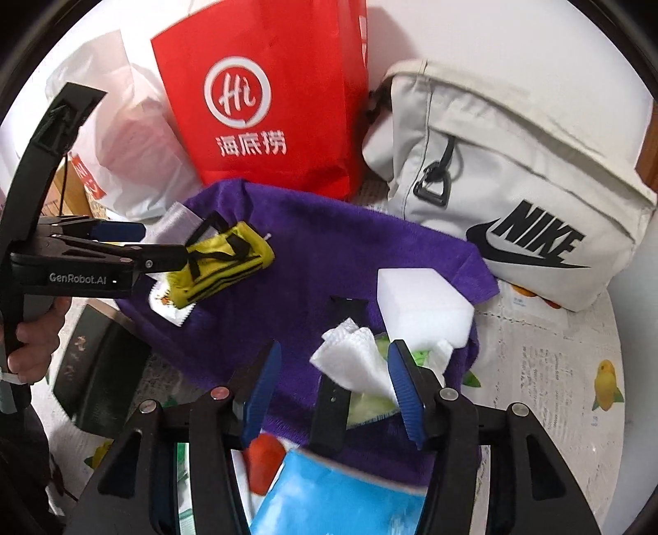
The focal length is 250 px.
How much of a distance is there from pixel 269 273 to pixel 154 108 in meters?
0.343

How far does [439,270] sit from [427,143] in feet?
0.378

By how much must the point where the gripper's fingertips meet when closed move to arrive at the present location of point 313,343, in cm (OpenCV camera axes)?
(-1.7, 1.4, 6.9)

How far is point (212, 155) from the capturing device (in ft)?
0.890

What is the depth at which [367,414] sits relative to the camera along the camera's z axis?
141 mm

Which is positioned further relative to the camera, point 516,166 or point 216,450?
point 516,166

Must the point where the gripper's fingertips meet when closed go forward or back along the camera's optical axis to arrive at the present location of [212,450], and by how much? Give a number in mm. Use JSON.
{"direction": "back", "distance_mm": 79}

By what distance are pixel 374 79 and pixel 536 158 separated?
22.0cm

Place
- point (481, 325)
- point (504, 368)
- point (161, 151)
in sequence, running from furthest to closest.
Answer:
1. point (161, 151)
2. point (481, 325)
3. point (504, 368)

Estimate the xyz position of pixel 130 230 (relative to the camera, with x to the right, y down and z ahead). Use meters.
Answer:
(-0.187, -0.045, 0.173)

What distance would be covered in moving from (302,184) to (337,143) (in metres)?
0.067

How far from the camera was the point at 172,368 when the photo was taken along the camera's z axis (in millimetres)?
191

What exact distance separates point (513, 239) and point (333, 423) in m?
0.202

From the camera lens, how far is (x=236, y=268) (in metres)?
0.214

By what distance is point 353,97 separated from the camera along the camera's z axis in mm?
203

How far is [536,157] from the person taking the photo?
0.138m

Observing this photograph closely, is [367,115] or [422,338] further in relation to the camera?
[367,115]

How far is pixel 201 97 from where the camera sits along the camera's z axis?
200 millimetres

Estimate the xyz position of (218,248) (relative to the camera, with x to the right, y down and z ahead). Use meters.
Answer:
(-0.115, -0.031, 0.231)

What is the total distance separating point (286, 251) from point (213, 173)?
6.69 inches

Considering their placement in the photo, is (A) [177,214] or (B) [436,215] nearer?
(B) [436,215]

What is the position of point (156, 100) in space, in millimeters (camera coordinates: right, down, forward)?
(-300, -304, 264)

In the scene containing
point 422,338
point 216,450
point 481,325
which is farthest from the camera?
point 481,325

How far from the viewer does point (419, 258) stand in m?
0.228

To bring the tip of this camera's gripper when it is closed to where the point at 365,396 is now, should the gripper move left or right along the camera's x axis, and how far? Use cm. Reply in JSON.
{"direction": "right", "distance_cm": 1.9}

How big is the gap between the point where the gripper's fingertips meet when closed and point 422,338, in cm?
5.3

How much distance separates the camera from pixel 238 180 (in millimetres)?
285
